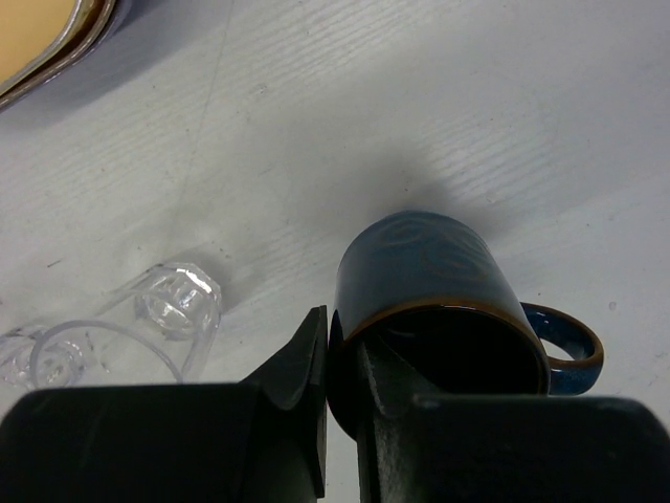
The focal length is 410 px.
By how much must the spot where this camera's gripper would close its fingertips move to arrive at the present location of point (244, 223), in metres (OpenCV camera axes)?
(-0.048, -0.035, 0.057)

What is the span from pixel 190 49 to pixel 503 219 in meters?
0.16

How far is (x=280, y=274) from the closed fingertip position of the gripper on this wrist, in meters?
0.07

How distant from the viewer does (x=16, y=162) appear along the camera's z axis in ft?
0.66

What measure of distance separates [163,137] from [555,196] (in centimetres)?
18.5

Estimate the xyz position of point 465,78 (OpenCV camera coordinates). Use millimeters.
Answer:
(52, -76, 173)

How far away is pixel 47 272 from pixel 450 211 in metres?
0.22

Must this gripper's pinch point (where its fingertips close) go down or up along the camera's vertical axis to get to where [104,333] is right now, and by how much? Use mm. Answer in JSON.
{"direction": "down", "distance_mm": 27}

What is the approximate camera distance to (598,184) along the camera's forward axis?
18.7 centimetres

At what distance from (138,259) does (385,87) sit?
0.504 feet

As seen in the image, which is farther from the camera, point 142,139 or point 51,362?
point 51,362

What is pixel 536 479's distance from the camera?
0.097 ft

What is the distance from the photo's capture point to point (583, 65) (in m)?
0.17

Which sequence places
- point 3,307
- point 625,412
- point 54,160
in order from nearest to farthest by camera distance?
1. point 625,412
2. point 54,160
3. point 3,307

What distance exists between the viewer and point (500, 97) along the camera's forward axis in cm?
17.5

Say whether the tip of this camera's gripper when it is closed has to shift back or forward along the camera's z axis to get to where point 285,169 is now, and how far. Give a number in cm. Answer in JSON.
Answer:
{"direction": "forward", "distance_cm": 4.5}

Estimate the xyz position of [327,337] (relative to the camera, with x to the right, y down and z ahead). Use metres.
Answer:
(-0.005, 0.025, 0.129)

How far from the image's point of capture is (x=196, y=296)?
0.23 metres

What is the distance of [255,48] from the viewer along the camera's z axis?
17.4cm

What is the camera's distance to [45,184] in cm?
20.5

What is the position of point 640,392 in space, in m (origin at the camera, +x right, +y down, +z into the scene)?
(0.170, 0.077, 0.233)

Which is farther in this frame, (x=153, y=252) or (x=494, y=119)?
(x=153, y=252)

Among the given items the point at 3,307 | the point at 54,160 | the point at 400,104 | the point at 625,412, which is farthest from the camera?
the point at 3,307

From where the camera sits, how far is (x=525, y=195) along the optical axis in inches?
7.55

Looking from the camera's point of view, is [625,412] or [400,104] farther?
[400,104]

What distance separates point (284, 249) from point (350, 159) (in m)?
0.06

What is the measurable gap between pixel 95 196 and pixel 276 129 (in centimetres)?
10.0
